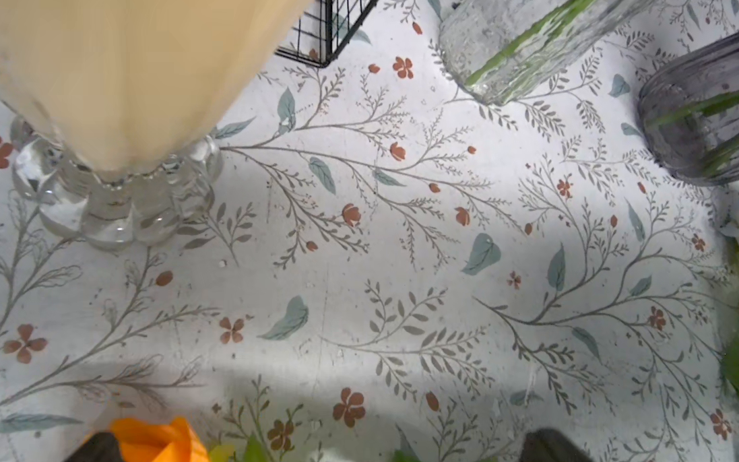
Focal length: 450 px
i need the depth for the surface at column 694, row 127 37.5 centimeters
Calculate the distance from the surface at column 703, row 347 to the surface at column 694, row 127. 15.4 centimeters
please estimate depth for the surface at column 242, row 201 22.8 centimeters
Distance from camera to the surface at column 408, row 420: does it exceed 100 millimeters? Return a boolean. true
